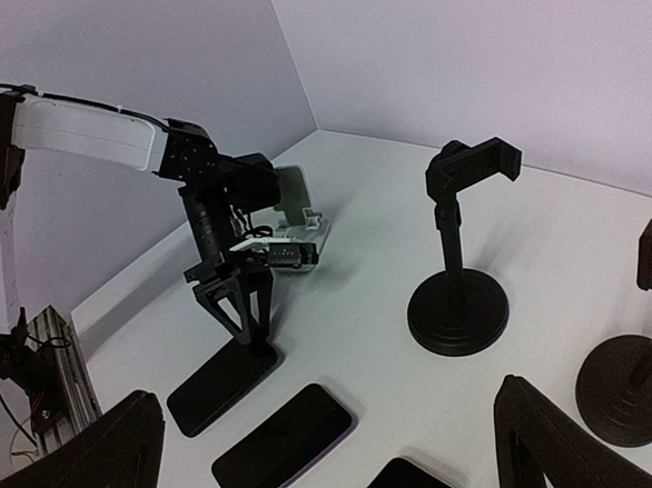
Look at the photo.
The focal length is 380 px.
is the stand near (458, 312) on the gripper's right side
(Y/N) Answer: Y
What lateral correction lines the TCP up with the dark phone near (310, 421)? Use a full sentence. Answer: The side offset from the fingertips to the dark phone near (310, 421) works out to 8 mm left.
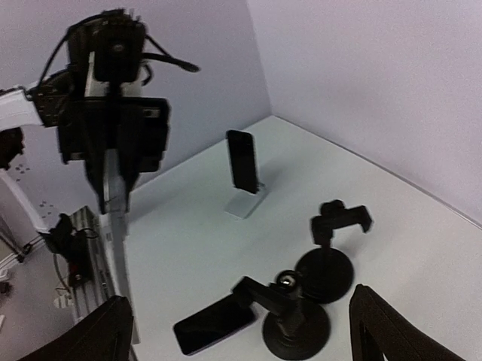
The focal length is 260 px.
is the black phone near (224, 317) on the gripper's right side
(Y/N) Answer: N
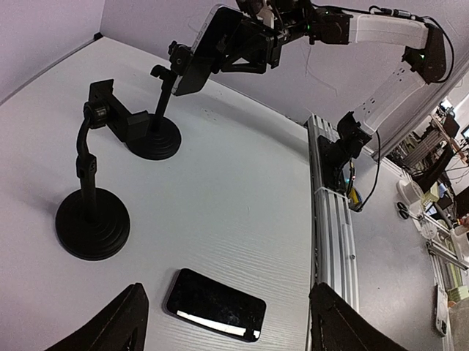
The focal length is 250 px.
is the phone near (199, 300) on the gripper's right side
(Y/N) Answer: N
